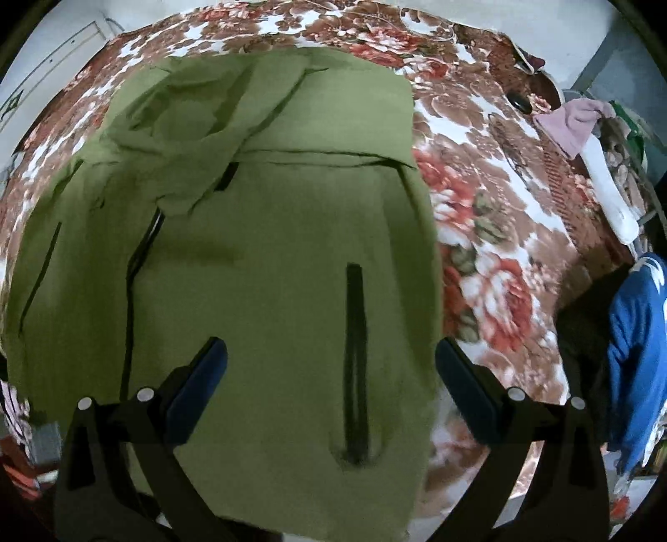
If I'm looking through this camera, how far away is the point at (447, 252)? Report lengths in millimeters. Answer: 276 mm
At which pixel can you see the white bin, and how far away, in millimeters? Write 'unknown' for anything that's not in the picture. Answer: unknown
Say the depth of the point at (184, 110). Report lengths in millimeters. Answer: 272 mm
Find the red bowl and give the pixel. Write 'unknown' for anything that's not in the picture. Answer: unknown
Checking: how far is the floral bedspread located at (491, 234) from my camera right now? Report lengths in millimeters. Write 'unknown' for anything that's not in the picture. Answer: 298 mm
